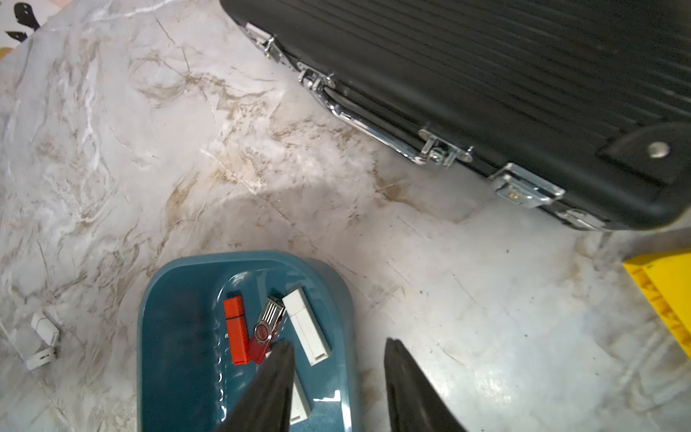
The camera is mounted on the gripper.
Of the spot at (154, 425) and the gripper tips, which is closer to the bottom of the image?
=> The spot at (154, 425) is nearer the bottom of the image than the gripper tips.
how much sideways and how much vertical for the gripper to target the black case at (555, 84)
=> 9.7 centimeters to the right and 8.8 centimeters up should do it.
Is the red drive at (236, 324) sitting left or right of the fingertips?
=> I'd say left.
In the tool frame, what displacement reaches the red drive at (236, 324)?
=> Measured from the fingertips in the end effector's frame, the red drive at (236, 324) lies 9.6 centimeters to the left, 9.3 centimeters down and 9.2 centimeters forward.
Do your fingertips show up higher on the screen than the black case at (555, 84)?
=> No.
